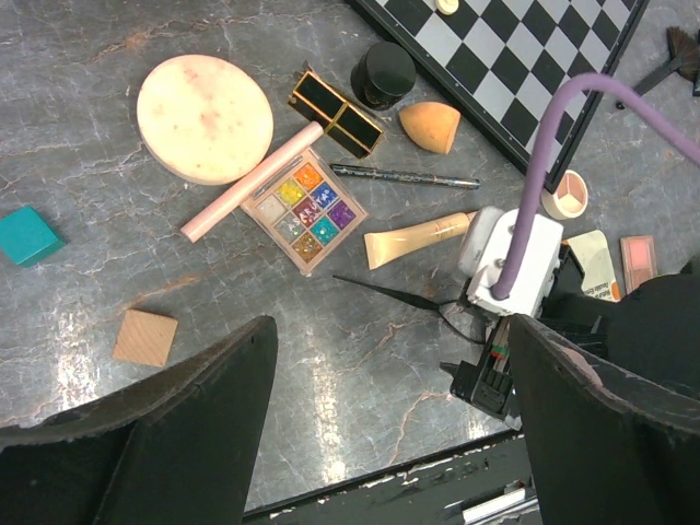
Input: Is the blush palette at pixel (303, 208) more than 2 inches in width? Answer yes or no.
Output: Yes
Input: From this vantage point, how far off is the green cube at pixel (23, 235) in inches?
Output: 10.4 inches.
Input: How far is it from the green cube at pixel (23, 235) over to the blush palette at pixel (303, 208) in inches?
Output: About 6.7 inches, straight-line.
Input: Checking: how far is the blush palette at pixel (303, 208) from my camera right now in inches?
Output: Depth: 14.1 inches.
